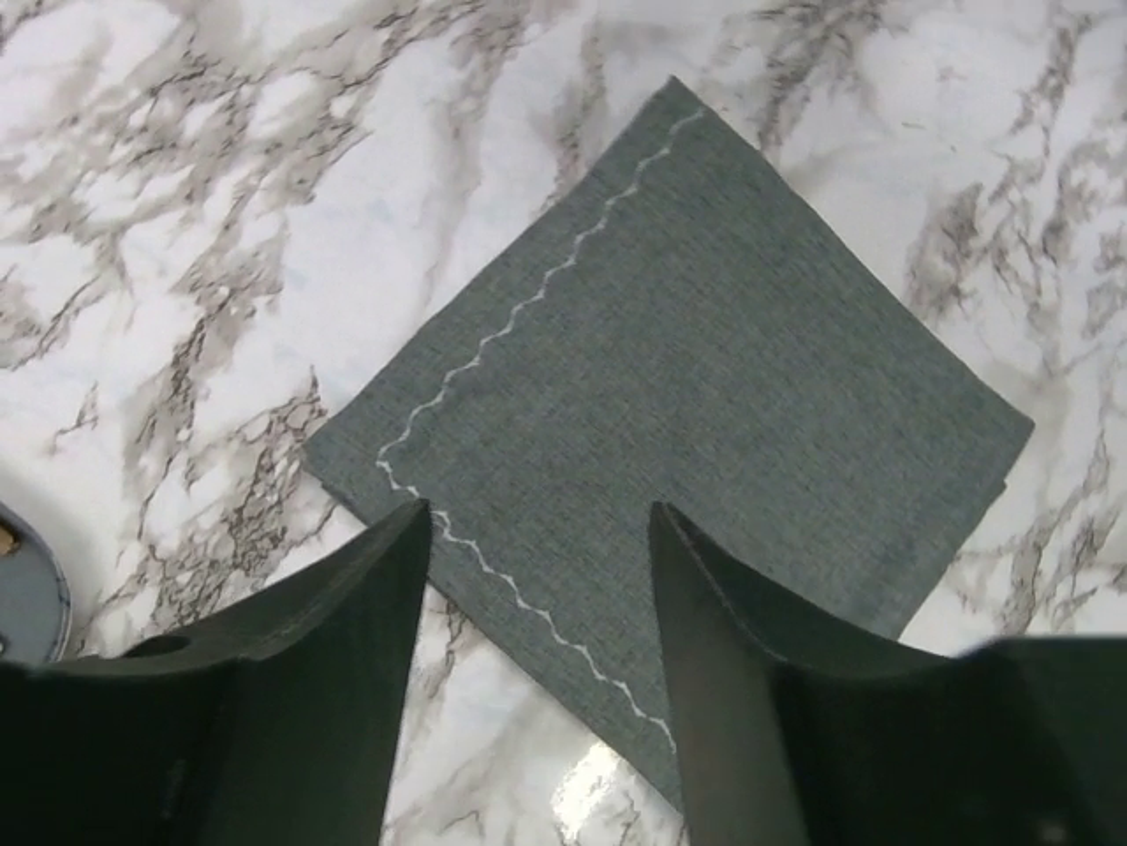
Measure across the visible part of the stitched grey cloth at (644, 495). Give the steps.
Physical size ≈ 24.6 cm
Endpoints: (497, 644), (866, 271)
Size in pixels = √((866 - 497)² + (644 - 271)²) = 525 px
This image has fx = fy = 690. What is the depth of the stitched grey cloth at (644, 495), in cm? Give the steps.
Distance = focal length · physical size / size in pixels = 690 · 24.6 / 525 = 32.3 cm
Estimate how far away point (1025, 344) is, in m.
0.36
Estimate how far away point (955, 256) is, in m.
0.37
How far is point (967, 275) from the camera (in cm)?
36.5
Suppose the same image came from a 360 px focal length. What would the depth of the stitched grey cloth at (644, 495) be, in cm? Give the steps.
Distance = focal length · physical size / size in pixels = 360 · 24.6 / 525 = 16.9 cm
